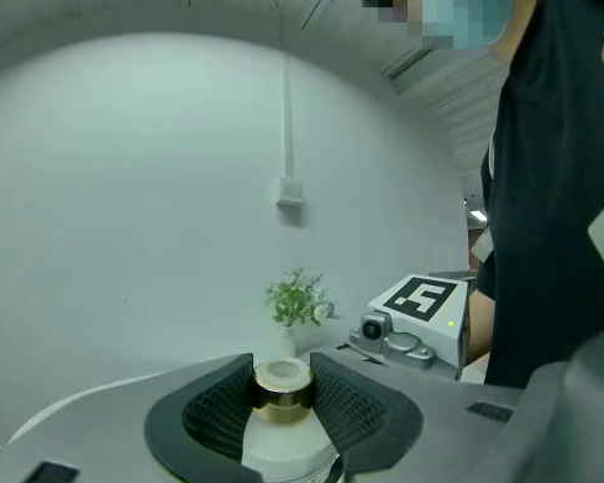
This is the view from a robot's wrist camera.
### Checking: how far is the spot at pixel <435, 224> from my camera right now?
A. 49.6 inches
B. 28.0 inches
A

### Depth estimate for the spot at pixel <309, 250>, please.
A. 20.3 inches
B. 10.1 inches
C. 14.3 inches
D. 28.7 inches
D

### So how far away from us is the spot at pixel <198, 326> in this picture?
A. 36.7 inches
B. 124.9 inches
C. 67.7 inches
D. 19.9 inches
D

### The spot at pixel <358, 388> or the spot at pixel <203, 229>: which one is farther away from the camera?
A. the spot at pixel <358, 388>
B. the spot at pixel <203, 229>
B

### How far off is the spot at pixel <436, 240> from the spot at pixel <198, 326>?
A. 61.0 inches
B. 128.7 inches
A

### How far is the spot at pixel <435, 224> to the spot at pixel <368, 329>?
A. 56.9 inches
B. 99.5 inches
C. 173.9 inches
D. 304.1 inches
A

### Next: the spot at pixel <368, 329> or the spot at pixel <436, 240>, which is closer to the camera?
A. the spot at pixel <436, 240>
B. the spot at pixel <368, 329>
B

